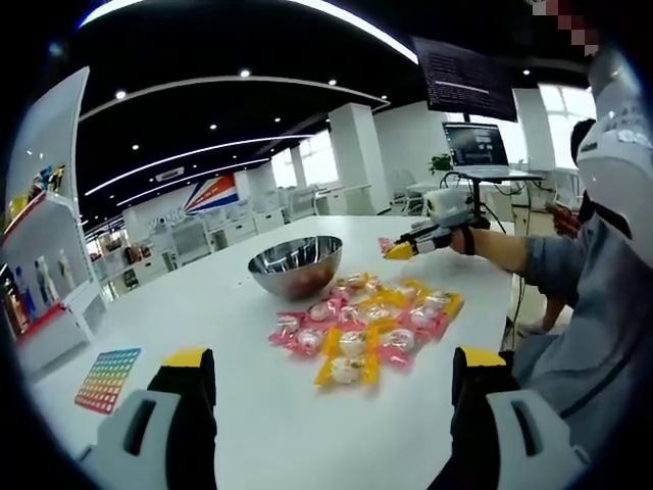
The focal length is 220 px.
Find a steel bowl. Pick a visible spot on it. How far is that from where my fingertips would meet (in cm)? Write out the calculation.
Where the fingertips would meet: pixel (330, 332), depth ~ 12.4 cm
Steel bowl: pixel (296, 275), depth ~ 35.5 cm
Forward = object depth - fingertip depth = 35.5 - 12.4 = 23.1 cm
Right of the fingertips ~ -6.1 cm
Down from the fingertips ~ -0.8 cm
Distance = sqrt(forward**2 + right**2 + down**2) = sqrt(23.1**2 + (-6.1)**2 + (-0.8)**2) = 23.9 cm
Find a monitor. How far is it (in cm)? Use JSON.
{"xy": [467, 91], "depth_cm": 60.8}
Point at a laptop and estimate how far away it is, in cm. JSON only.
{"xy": [476, 148], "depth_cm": 76.5}
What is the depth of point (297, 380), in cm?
23.5
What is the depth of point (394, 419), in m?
0.159
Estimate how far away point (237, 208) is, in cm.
234.1
